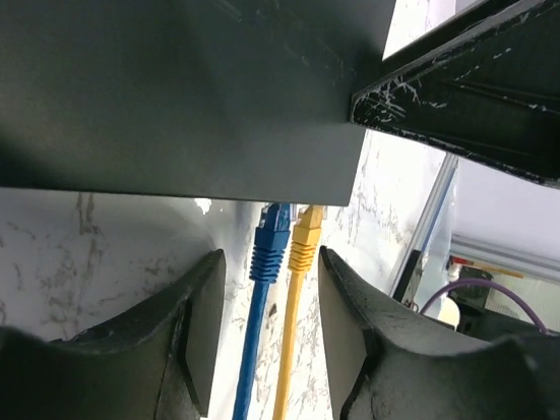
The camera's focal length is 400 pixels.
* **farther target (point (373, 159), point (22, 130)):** Point (373, 159)
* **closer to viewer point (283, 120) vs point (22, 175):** Point (22, 175)
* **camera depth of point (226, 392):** 18.4 cm
